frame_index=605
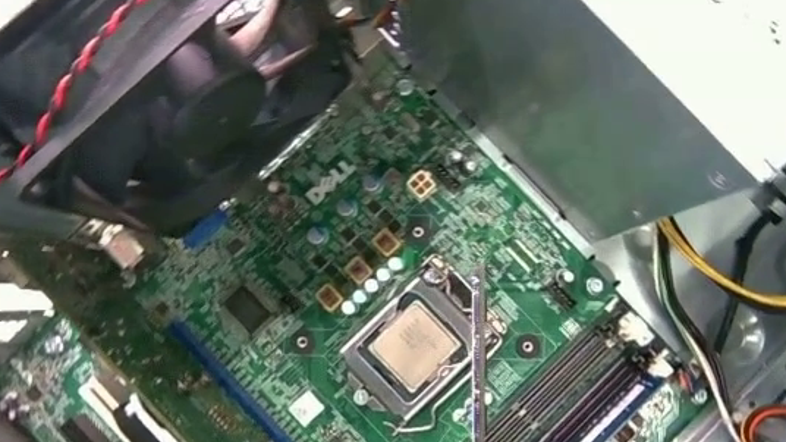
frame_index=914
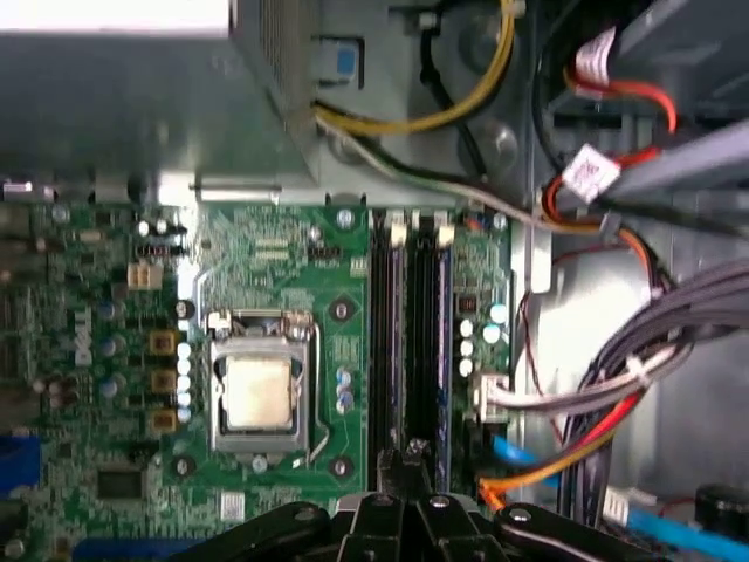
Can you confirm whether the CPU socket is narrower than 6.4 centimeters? Yes
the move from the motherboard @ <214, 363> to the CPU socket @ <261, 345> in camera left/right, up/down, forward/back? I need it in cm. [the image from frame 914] right 2.1 / up 0.8 / forward 0.1
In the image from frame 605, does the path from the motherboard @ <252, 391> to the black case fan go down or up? up
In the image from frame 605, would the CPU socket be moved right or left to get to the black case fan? left
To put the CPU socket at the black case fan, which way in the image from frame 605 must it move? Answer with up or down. up
